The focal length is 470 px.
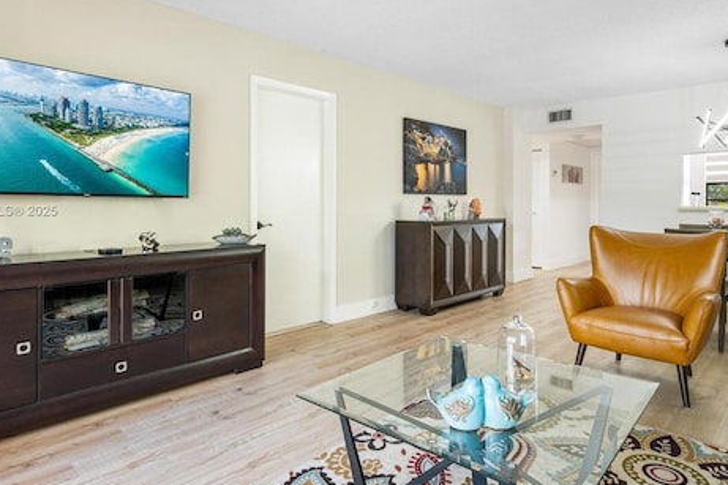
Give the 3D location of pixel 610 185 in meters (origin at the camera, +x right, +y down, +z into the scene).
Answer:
(3.13, -0.73, 5.97)

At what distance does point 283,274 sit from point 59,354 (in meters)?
1.93

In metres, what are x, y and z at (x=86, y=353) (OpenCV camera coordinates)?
(-1.39, 0.55, 2.37)

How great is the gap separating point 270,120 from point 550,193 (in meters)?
5.88

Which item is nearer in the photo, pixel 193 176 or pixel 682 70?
pixel 193 176

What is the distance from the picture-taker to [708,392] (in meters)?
2.75

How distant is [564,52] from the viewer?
4057mm

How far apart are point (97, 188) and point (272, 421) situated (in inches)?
65.5

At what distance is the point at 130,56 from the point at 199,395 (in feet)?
6.97

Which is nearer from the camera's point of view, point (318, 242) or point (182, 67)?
point (182, 67)

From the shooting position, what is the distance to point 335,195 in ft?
13.9

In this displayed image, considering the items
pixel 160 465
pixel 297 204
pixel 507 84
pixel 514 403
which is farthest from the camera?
pixel 507 84

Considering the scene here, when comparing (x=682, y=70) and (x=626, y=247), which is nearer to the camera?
(x=626, y=247)

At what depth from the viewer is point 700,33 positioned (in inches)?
141

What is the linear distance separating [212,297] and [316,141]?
6.26 ft

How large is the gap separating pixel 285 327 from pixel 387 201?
5.31 ft

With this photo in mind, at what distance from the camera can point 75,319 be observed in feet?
7.72

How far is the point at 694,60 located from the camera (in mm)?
4260

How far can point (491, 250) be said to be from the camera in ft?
17.6

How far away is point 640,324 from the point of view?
2634 millimetres

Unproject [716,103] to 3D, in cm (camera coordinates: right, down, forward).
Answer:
(387, -154, 512)

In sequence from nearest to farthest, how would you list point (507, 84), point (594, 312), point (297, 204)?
point (594, 312), point (297, 204), point (507, 84)

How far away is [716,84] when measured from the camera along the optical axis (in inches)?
201
